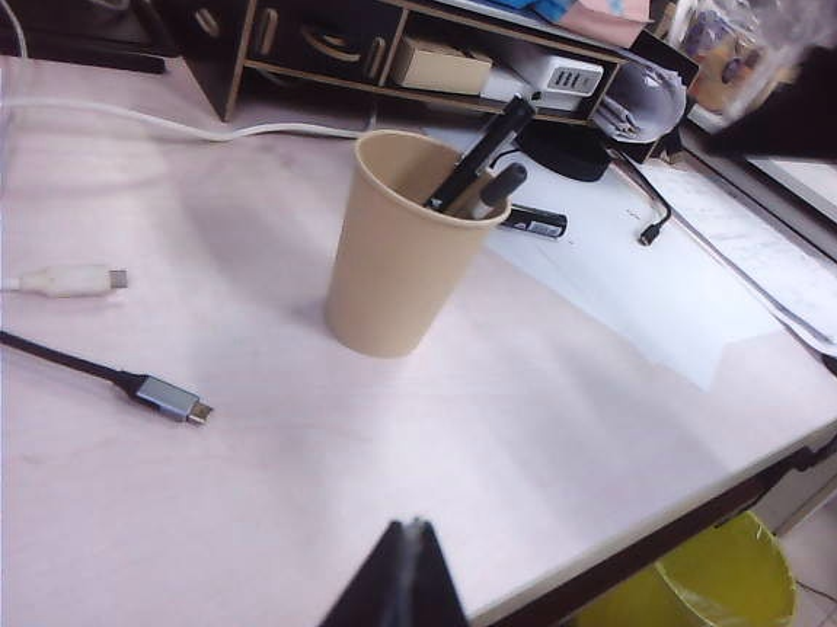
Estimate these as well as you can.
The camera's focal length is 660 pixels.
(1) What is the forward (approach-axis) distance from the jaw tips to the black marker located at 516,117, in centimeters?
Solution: 23.3 centimeters
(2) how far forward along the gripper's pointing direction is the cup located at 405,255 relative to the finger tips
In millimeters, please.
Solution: 190 millimeters
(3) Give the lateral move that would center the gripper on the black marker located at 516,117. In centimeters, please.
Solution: Right: 2.4 centimeters
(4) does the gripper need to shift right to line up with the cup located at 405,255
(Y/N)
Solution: N
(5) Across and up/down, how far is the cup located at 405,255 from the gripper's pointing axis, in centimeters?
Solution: Left: 2.4 centimeters, then down: 5.0 centimeters
